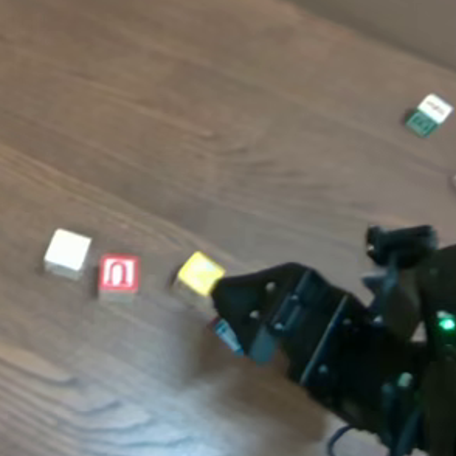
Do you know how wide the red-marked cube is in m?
0.031
